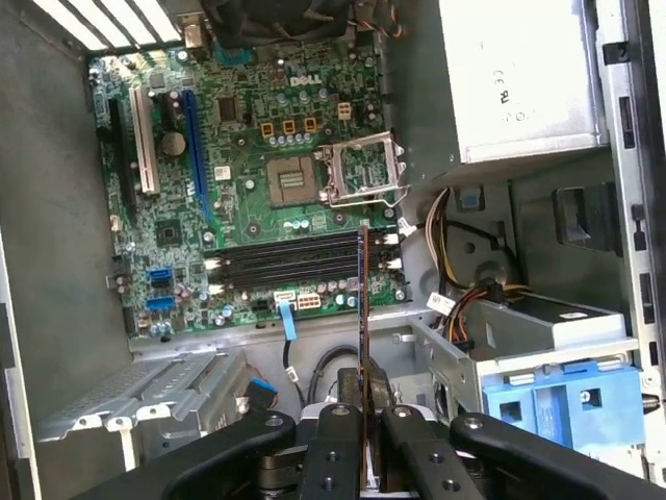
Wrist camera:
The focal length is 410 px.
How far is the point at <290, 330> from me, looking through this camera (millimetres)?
342 millimetres
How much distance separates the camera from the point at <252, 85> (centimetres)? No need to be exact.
35 centimetres
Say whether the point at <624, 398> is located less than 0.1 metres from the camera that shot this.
no
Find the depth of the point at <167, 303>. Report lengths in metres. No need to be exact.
0.35 metres
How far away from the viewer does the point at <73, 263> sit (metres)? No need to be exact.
0.30 metres
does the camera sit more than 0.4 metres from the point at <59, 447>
no
